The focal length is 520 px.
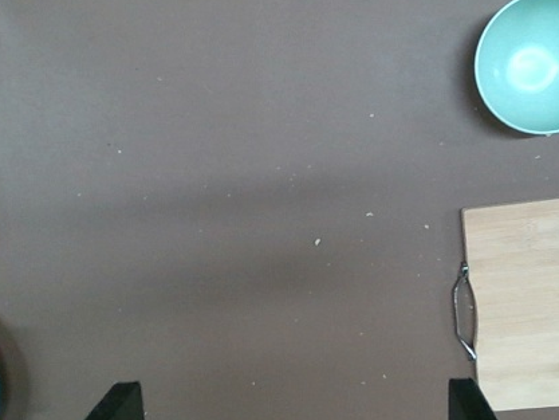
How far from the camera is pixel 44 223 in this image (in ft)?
2.101

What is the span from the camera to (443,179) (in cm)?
54.8

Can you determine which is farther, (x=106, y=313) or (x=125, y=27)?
(x=106, y=313)

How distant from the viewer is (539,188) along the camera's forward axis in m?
0.531

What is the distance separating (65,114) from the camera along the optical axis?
2.005 feet

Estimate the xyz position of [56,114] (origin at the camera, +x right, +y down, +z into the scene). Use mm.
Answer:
(-252, -109, 613)

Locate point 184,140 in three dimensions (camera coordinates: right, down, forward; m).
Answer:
(-0.105, -0.078, 0.591)

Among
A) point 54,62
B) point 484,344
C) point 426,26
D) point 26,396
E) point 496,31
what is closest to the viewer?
point 496,31

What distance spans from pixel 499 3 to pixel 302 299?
38.4cm

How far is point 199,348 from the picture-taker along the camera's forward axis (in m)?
0.634

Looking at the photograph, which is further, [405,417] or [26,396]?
[26,396]

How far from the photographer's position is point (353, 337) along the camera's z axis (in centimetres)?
59.7

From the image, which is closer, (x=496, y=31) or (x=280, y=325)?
(x=496, y=31)

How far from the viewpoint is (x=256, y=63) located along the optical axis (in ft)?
1.841

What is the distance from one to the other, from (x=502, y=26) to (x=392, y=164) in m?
0.176

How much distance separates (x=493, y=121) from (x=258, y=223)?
28.0cm

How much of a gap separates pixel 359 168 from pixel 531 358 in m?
0.286

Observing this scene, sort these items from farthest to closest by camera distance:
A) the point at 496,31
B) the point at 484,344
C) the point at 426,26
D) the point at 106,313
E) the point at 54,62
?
the point at 106,313 → the point at 54,62 → the point at 484,344 → the point at 426,26 → the point at 496,31

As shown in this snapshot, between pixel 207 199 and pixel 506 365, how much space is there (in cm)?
38.5

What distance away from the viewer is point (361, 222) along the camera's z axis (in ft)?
1.876

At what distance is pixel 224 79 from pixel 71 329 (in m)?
0.357

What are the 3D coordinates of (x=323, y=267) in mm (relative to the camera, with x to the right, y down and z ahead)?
(51, 65, 589)

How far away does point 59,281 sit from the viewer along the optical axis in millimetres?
651
